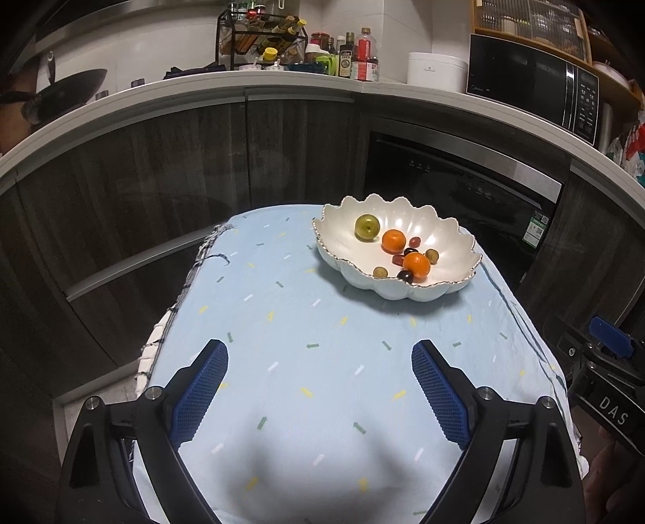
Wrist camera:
* **the green apple at [368, 226] distance from viewpoint (cm):** 44.6
* **the green apple at [368, 226] width estimate (cm):** 4.7
* **the light blue cloth at [319, 426]/the white scalloped bowl at [462, 255] closer to camera:** light blue cloth
